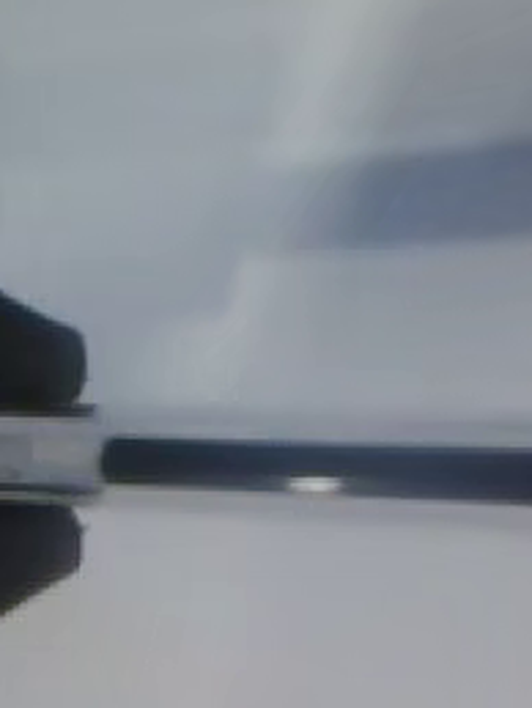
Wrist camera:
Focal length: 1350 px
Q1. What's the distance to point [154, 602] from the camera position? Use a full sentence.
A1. Point [154, 602] has a depth from the camera of 168 millimetres.

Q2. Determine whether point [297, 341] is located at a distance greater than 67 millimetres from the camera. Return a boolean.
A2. True

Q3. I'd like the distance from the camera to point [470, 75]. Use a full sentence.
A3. Point [470, 75] is at a depth of 150 millimetres.

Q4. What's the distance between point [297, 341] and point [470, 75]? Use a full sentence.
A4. The 3D distance between point [297, 341] and point [470, 75] comes to 36 millimetres.

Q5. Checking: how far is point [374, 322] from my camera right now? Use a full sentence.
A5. The camera is separated from point [374, 322] by 155 millimetres.

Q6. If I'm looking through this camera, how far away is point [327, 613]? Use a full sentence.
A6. Point [327, 613] lies at roughly 159 millimetres from the camera.

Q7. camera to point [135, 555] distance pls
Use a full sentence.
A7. The distance from the camera to point [135, 555] comes out to 169 millimetres.

